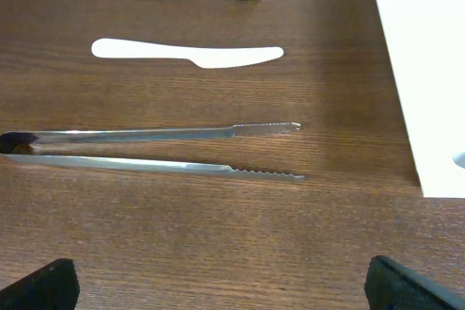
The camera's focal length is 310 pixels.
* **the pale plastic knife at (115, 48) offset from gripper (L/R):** 10.2 cm to the left.
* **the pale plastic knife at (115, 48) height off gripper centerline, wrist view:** 4.5 cm up.
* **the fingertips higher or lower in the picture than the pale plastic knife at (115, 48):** Lower.
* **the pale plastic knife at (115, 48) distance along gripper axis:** 23.3 cm.
